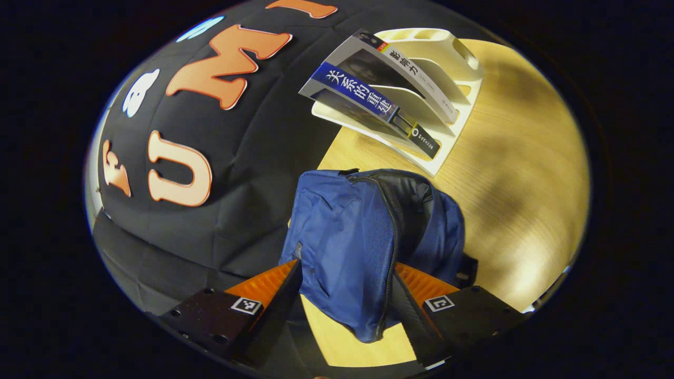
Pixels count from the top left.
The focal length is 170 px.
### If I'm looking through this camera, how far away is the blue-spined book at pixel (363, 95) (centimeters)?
The blue-spined book at pixel (363, 95) sits about 17.8 cm away.

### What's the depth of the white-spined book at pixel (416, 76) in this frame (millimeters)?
It's roughly 174 mm from the lens.

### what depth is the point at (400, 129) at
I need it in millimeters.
Estimated at 224 mm.

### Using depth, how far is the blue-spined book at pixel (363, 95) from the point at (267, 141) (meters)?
It comes to 0.458 m.

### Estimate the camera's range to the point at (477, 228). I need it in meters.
Somewhere near 0.169 m.

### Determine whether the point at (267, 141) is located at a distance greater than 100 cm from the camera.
no

